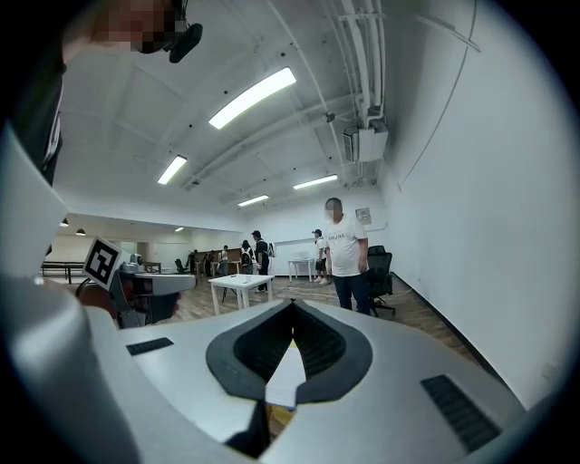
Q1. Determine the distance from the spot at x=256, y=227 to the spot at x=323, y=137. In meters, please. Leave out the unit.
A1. 4.29

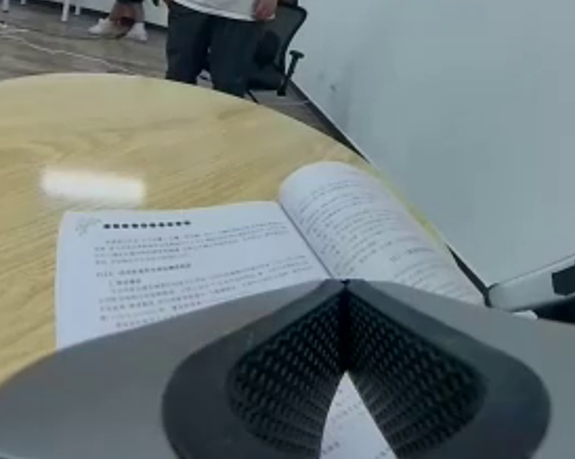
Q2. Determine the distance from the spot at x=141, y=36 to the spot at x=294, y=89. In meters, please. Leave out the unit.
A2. 1.79

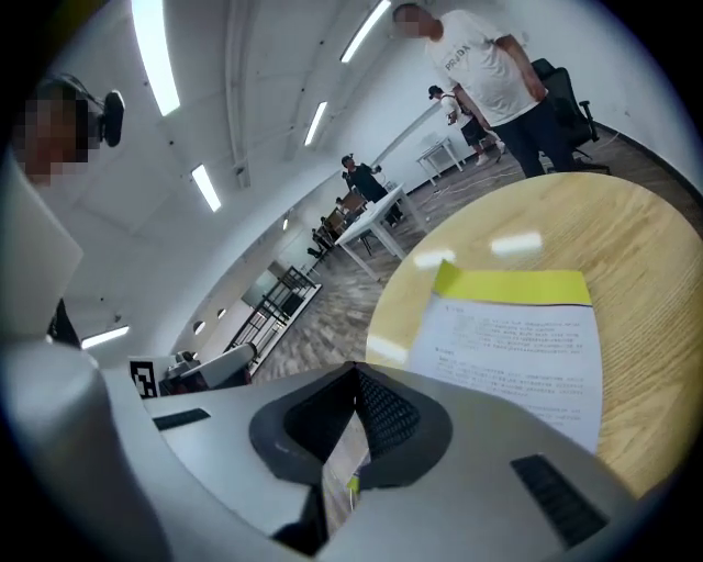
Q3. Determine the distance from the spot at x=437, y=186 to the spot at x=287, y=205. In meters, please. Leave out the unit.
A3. 3.68

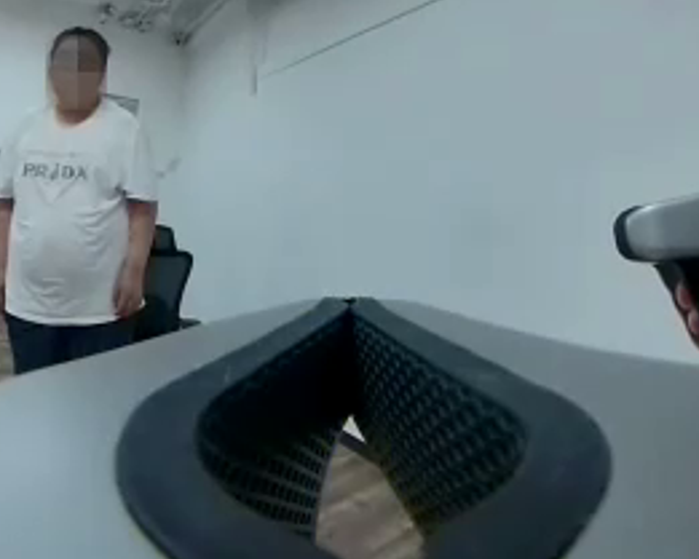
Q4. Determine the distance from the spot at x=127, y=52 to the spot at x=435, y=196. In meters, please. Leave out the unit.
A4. 3.77

